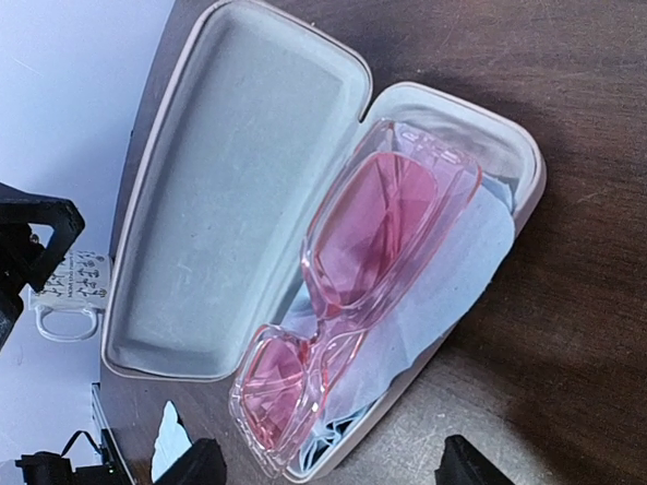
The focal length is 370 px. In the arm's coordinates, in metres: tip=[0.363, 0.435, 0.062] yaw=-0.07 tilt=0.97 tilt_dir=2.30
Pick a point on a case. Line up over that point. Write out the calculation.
Case: at (264, 115)
Where the gripper would land: (418, 425)
Error right in the image ≈ -0.024 m
Error up in the image ≈ 0.112 m
Image right, in the arm's axes = (cos(yaw), sin(yaw)) = (cos(-0.07), sin(-0.07)) = (0.998, -0.070)
Image up, in the arm's axes = (-sin(yaw), cos(yaw)) = (0.070, 0.998)
Move = error right * image right + error up * image up = -0.024 * (0.998, -0.070) + 0.112 * (0.070, 0.998) = (-0.016, 0.113) m
Goal = tip + move = (0.363, 0.435) + (-0.016, 0.113) = (0.347, 0.548) m
Distance to move = sqrt((-0.016)^2 + 0.113^2) = 0.114 m
Lined up to begin with (within 0.02 m)? 0.114 >= 0.02, so no
